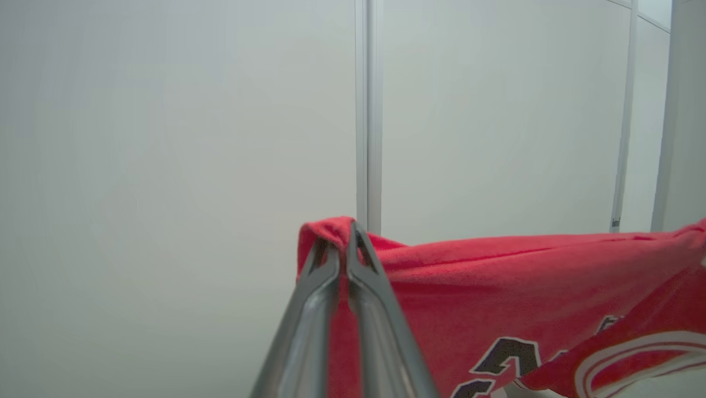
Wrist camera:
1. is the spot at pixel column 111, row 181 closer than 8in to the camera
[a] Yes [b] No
b
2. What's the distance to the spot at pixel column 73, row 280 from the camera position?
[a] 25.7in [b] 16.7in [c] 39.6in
b
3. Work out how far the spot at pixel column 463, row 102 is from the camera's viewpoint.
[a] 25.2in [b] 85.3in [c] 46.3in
a
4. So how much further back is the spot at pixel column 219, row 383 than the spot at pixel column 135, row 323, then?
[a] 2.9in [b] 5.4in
a
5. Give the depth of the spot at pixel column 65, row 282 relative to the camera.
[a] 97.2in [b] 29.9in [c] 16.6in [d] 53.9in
c
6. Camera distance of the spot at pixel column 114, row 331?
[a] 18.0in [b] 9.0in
a
